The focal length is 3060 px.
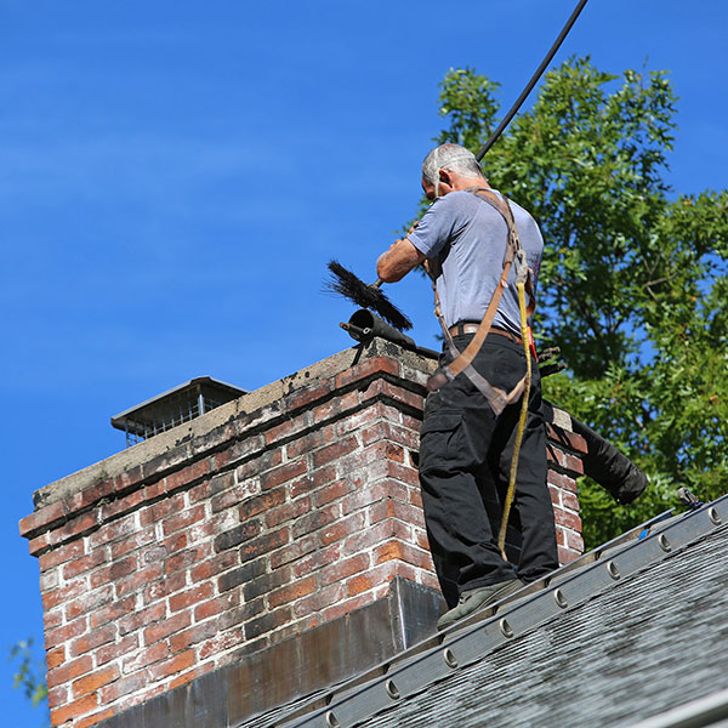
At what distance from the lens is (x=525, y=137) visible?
36.3 metres

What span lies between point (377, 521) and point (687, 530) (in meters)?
1.63

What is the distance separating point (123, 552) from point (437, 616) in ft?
7.13

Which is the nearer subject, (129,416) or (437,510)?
(437,510)

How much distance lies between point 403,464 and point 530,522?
0.56 metres

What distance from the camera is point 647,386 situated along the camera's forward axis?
110 ft

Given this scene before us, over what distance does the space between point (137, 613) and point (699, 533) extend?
3281 millimetres

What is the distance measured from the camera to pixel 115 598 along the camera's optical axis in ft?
42.5

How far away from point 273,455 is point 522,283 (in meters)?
1.27

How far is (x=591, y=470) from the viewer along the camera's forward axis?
48.9 ft

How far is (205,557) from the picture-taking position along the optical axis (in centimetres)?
1256

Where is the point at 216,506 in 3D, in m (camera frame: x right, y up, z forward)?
(-0.61, -0.59, 12.71)

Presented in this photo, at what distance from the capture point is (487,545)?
11.1m

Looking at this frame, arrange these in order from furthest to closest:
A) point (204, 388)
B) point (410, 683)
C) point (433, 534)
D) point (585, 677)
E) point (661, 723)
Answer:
point (204, 388), point (433, 534), point (410, 683), point (585, 677), point (661, 723)

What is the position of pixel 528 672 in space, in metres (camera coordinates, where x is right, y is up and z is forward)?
(0.43, -0.81, 8.05)

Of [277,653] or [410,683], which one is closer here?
[410,683]

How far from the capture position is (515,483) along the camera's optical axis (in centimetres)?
1191

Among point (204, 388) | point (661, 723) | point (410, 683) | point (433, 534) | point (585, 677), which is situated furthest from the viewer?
point (204, 388)

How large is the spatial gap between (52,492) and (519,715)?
23.6 feet

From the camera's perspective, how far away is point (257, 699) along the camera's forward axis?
11.6 metres

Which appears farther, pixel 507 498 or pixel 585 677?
pixel 507 498

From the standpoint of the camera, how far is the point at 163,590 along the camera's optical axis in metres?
12.7

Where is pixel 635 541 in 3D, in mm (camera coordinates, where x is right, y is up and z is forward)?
(921, -604, 10406)
